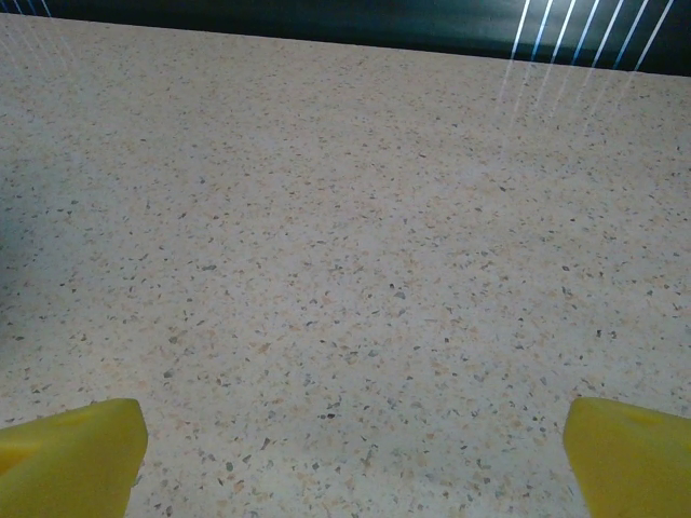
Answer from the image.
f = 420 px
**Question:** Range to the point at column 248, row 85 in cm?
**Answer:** 35.0 cm from the camera.

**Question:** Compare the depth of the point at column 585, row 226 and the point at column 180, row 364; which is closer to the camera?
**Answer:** It looks like the point at column 180, row 364 is nearer.

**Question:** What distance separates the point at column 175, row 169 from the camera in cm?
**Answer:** Close to 28.0 cm.

